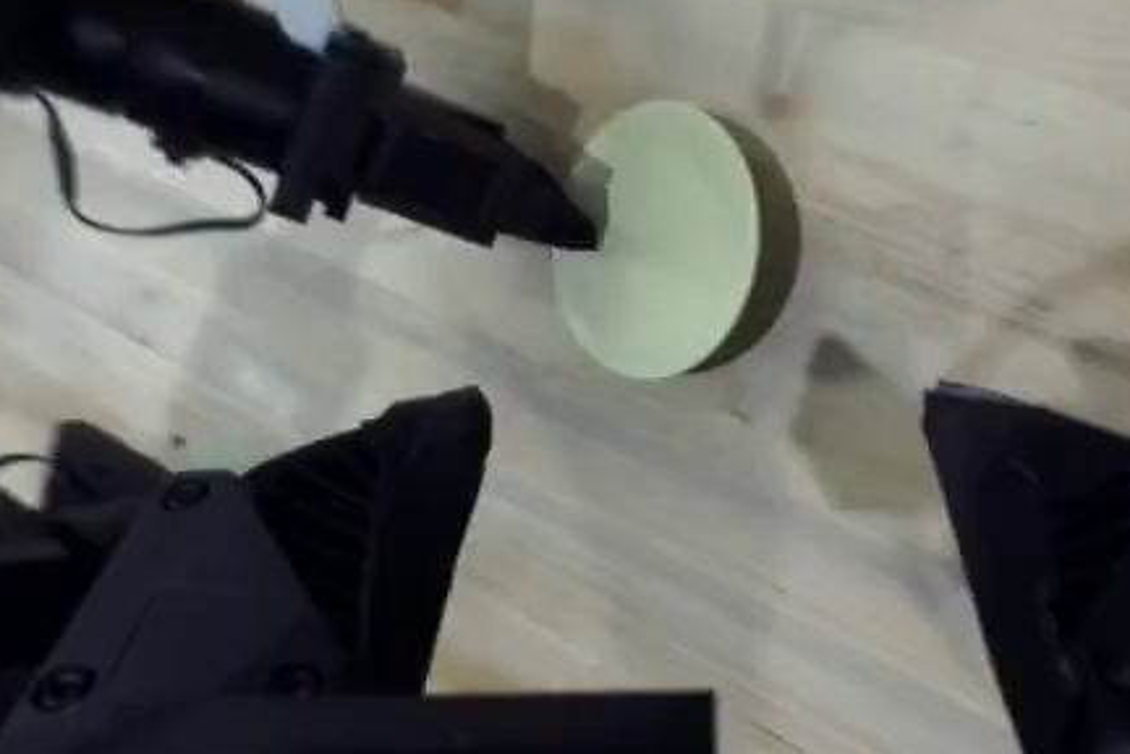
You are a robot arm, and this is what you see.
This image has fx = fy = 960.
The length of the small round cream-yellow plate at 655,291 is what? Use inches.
4.5

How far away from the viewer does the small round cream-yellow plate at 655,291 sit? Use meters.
0.397

